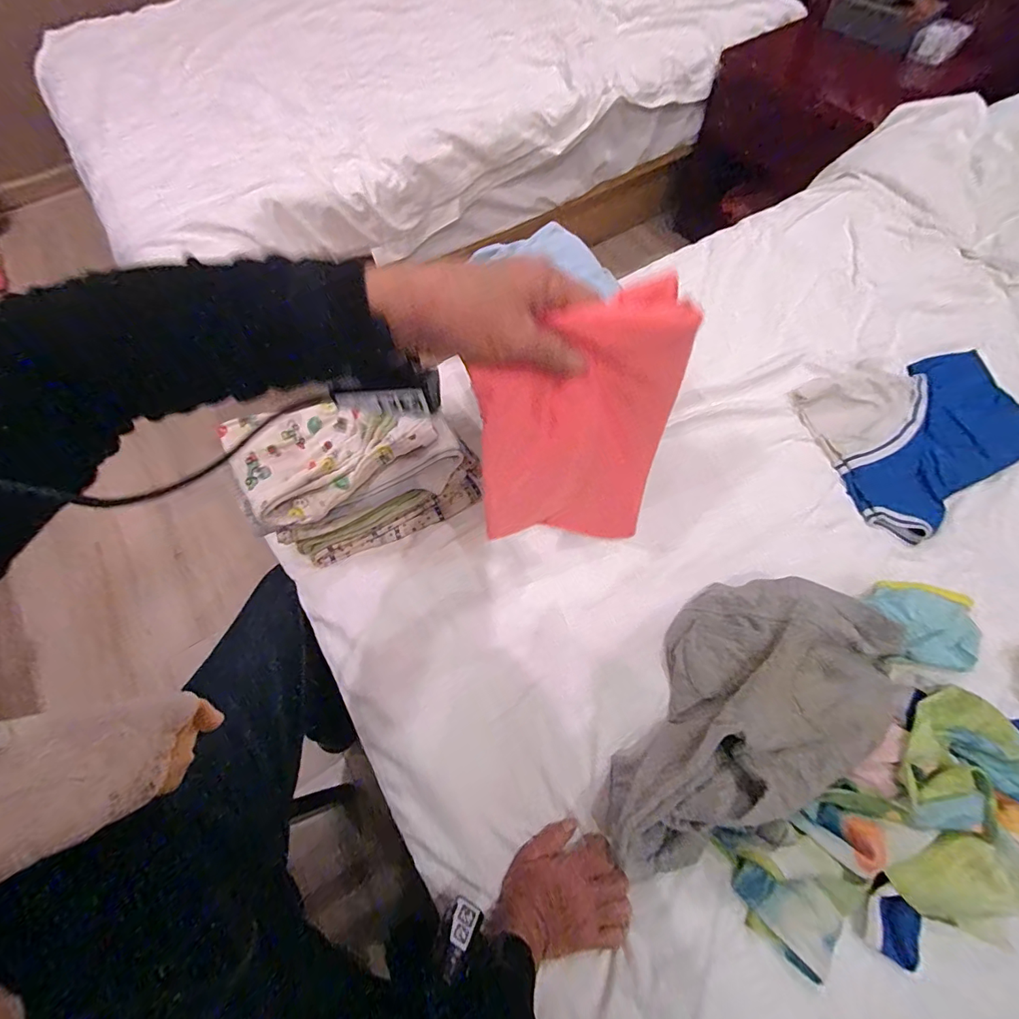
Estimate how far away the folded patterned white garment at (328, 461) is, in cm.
58.8
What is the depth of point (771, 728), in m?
0.464
